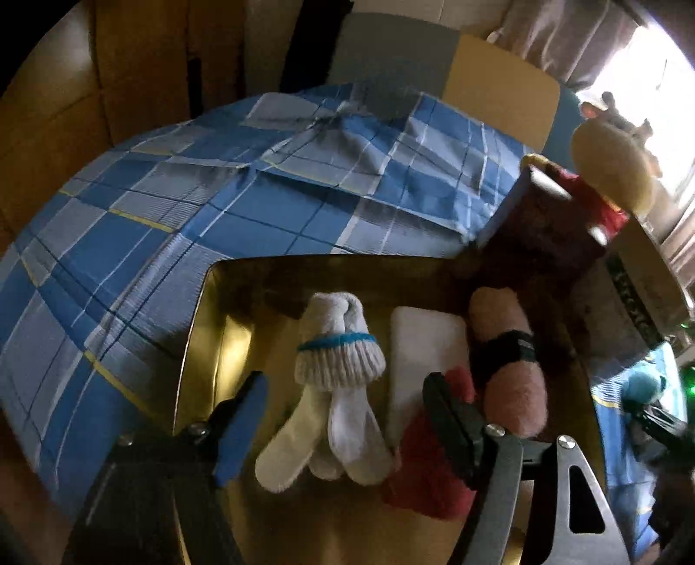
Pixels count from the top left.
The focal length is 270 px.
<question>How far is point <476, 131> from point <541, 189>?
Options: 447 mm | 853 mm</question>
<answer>447 mm</answer>
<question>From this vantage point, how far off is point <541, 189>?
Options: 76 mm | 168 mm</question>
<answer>168 mm</answer>
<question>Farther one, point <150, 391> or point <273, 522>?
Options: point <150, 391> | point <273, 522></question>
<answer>point <150, 391></answer>
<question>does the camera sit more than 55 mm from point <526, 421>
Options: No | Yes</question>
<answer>Yes</answer>
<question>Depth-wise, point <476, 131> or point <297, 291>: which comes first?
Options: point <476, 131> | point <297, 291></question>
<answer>point <297, 291></answer>
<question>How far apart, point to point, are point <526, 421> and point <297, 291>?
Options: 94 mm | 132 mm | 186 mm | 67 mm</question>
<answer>186 mm</answer>
